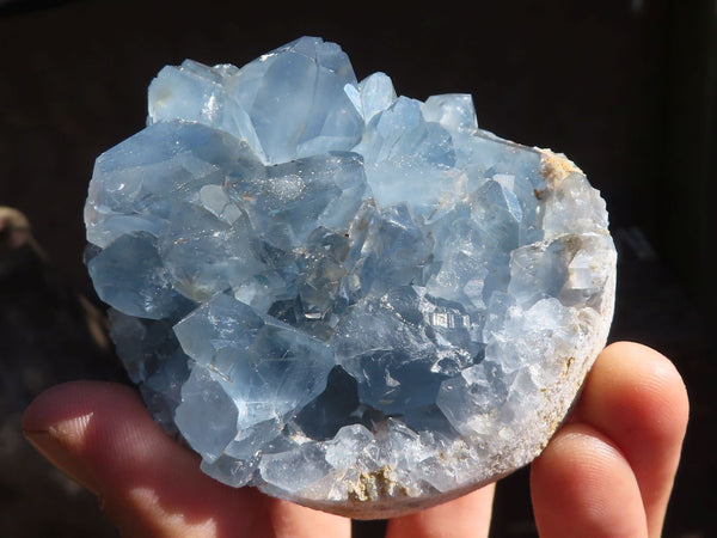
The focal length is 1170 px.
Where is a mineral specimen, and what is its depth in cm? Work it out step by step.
Position in the image: (347, 281)
Opposite edges: (92, 177), (583, 374)
Size in the image = √((583 - 92)² + (374 - 177)²) = 529 px
Physical size ≈ 8.3 cm
Depth = focal length × physical size / size in the image = 1170 × 8.3 / 529 = 18.4 cm
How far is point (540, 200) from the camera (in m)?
0.194
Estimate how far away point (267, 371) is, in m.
0.178
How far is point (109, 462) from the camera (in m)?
0.191
